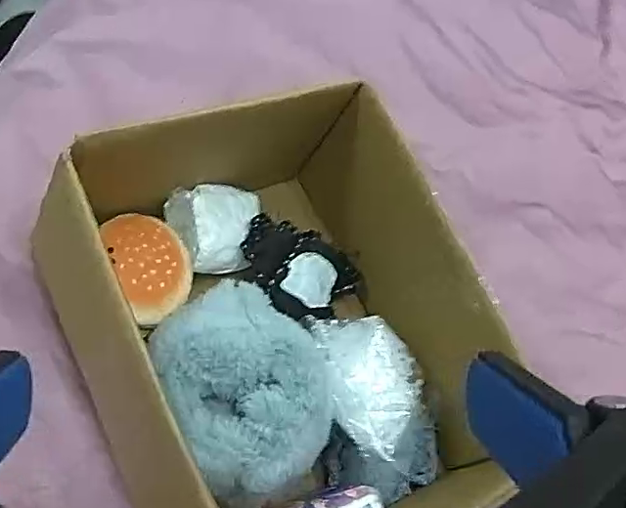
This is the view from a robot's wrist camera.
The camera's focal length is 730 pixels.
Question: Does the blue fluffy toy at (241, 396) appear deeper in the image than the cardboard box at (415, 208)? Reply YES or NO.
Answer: NO

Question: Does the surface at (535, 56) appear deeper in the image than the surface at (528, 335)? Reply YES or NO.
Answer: YES

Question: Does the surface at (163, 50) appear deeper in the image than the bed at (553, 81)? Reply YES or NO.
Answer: NO

